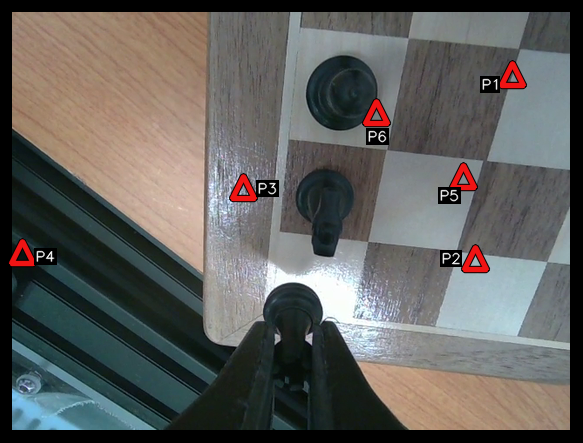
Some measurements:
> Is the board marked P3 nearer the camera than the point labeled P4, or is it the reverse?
the board marked P3
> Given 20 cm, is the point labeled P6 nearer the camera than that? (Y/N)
Y
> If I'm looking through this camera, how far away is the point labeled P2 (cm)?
roughly 11.4 cm
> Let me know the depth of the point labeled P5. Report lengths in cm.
roughly 10.4 cm
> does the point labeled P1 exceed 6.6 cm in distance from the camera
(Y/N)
Y
